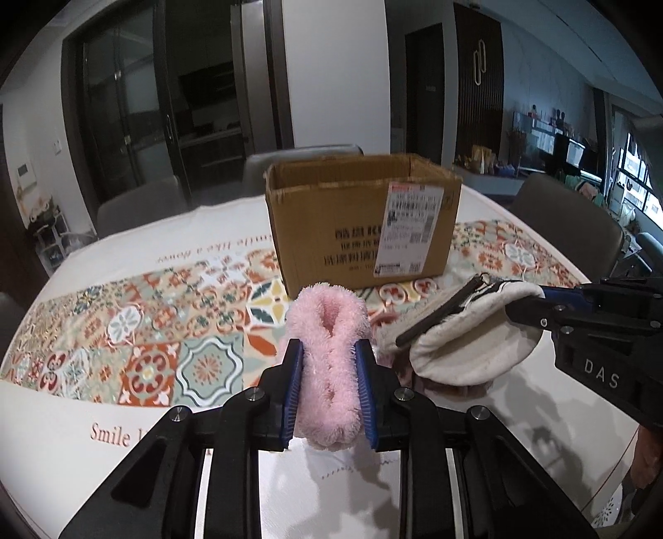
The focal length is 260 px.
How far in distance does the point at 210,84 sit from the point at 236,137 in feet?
3.118

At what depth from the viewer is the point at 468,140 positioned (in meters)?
2.073

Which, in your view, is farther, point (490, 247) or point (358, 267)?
point (490, 247)

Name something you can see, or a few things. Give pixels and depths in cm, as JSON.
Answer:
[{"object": "open cardboard box", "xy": [364, 220], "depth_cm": 27.7}, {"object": "pouch", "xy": [463, 344], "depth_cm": 15.3}, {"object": "patterned tile-print cloth", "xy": [144, 322], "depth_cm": 31.7}]

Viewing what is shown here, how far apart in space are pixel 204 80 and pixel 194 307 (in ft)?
11.832

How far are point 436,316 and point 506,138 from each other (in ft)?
10.414

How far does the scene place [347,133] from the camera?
1303 mm

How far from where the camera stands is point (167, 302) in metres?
0.352

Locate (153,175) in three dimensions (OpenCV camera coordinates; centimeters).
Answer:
(-202.3, -122.9, 224.3)

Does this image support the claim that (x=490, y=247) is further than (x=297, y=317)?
Yes

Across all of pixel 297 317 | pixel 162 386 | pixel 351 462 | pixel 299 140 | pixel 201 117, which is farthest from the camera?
pixel 201 117

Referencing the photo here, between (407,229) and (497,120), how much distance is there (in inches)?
115.69

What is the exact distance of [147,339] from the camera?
291mm

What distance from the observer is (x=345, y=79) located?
1085 mm

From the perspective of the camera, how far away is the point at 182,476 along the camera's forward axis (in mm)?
42

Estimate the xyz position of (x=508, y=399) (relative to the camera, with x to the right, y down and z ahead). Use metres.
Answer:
(0.191, 0.125, 0.201)

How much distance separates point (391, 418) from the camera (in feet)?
0.223

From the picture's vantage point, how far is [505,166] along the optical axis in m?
1.998
